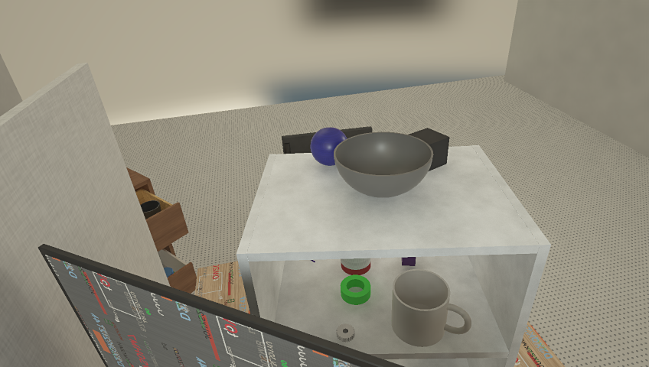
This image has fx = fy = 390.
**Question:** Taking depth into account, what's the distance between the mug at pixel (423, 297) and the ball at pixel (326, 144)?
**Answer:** It comes to 30.3 centimetres.

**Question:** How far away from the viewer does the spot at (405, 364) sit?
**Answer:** 79.9 centimetres from the camera.

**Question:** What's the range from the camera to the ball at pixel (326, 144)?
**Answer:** The ball at pixel (326, 144) sits about 64.2 centimetres away.

